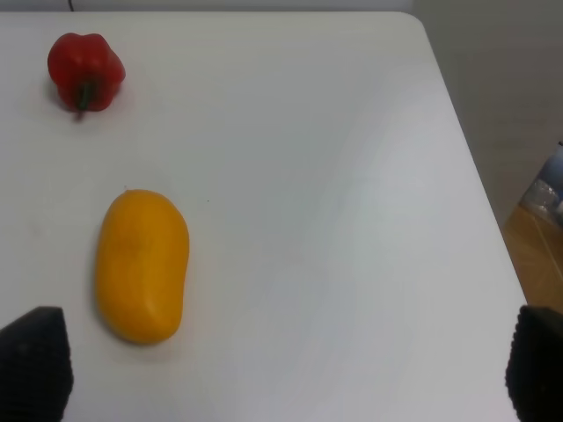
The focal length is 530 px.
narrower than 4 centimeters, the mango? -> no
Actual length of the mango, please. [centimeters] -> 11.4
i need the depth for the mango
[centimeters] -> 37.4
